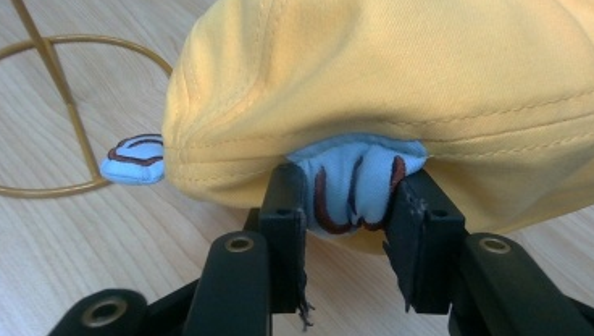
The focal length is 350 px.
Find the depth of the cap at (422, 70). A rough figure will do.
around 0.08 meters
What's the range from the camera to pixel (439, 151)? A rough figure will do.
around 0.09 meters
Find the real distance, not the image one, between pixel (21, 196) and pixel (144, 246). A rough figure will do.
around 0.08 meters
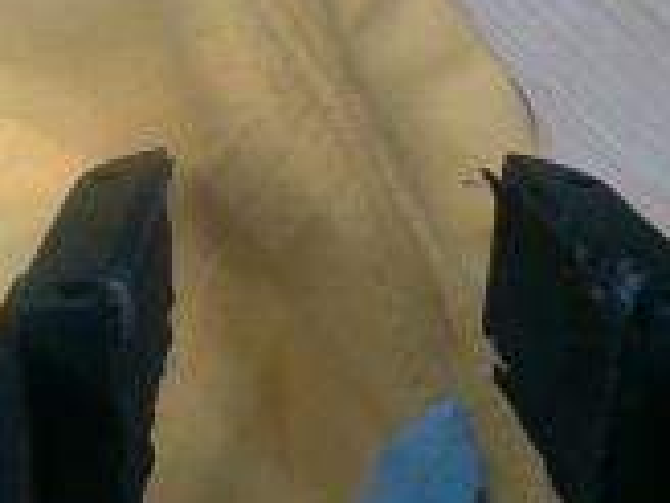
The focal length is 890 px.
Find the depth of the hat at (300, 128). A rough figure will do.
around 0.11 meters
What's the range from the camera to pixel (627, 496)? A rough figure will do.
around 0.08 meters
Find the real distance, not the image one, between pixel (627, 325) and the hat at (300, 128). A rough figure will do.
around 0.04 meters
